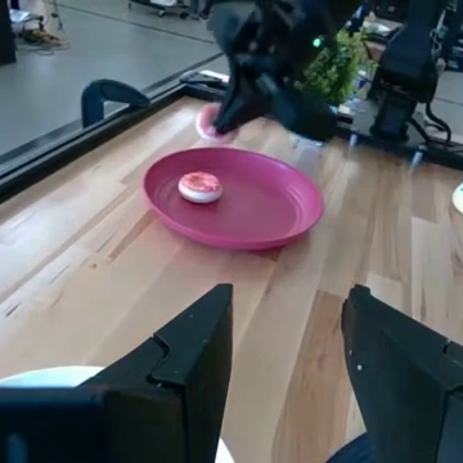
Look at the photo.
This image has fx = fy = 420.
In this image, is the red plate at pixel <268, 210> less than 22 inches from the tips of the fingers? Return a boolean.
True

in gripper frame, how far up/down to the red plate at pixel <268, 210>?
Down: 3.2 inches

